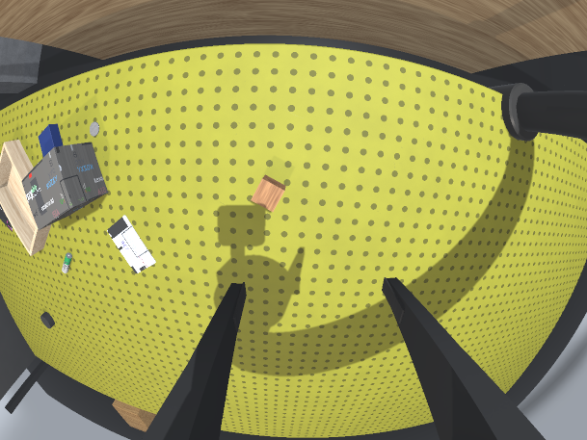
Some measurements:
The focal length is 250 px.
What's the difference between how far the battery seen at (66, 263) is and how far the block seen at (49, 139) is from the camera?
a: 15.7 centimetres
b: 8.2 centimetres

b

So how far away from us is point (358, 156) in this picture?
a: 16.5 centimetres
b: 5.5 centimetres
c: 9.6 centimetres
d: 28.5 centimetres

d

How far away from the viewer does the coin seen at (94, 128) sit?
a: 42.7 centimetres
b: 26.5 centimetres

b

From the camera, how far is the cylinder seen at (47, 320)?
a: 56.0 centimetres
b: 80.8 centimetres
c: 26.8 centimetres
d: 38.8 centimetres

d

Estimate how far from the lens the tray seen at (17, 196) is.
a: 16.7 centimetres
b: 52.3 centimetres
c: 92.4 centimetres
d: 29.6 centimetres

d

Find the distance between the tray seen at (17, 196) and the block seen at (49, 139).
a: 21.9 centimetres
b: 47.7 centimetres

a

